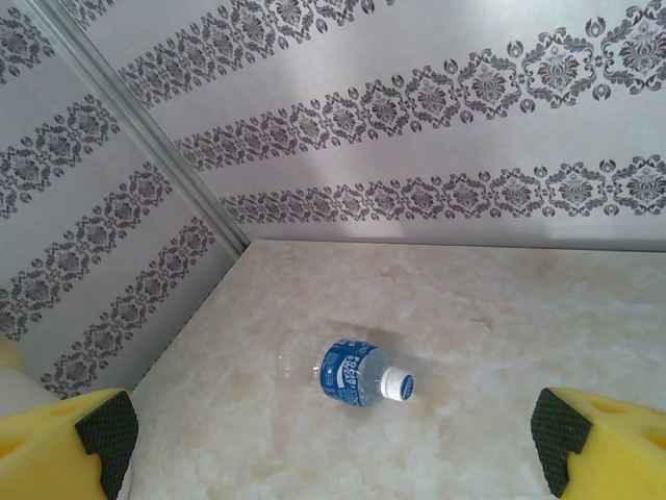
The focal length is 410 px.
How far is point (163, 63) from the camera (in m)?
0.589
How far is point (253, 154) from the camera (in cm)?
64.9
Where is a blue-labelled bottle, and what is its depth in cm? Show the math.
Location: (352, 370)
Endpoints: (336, 399), (356, 340)
Size in pixels = √((356 − 336)² + (399 − 340)²) = 62 px
True size ≈ 6.4 cm
Depth = focal length × true size ÷ size in pixels = 410 × 6.4 ÷ 62 = 42.3 cm
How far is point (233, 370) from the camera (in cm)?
58.6
